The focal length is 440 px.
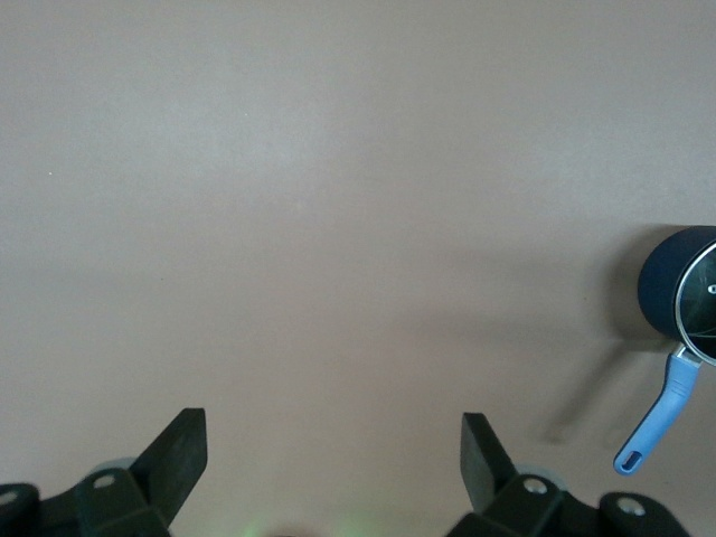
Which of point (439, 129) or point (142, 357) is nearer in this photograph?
point (439, 129)

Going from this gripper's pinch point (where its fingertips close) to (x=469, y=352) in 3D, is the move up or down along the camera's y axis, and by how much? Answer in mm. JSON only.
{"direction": "down", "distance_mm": 51}

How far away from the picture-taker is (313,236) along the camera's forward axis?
0.593 meters

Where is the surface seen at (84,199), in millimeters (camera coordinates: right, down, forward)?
(-383, -102, 594)

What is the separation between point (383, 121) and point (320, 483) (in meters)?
0.538

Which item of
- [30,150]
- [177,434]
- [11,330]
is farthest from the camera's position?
[11,330]

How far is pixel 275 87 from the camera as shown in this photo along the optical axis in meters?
0.559

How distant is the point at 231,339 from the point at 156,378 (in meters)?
0.133

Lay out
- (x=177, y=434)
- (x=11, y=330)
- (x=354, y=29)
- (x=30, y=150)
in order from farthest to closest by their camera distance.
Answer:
1. (x=11, y=330)
2. (x=30, y=150)
3. (x=354, y=29)
4. (x=177, y=434)

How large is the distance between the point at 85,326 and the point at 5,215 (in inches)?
7.37

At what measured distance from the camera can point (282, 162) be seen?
576mm

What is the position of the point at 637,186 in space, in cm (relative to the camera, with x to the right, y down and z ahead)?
(36.3, -11.5, 56.6)

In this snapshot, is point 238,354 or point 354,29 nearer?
point 354,29

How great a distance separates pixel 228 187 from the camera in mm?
585

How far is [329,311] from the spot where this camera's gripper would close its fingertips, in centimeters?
44.9

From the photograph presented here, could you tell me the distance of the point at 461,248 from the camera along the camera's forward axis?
1.933ft

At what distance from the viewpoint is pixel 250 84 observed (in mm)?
559

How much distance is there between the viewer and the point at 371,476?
2.154ft

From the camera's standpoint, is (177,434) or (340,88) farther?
(340,88)

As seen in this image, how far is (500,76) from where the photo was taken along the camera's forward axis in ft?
1.796

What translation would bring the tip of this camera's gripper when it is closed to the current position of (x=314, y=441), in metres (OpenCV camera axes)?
(-0.060, 0.190, 0.485)

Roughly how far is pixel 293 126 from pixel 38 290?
439mm

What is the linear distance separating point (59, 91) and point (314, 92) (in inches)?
13.37

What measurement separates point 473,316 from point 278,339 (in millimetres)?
279

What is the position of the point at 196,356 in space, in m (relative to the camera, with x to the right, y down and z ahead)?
(-0.241, 0.121, 0.632)

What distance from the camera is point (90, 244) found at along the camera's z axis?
0.606 metres

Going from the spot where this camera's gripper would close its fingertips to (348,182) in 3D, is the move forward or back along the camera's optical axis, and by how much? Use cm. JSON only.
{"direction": "forward", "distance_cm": 41.4}
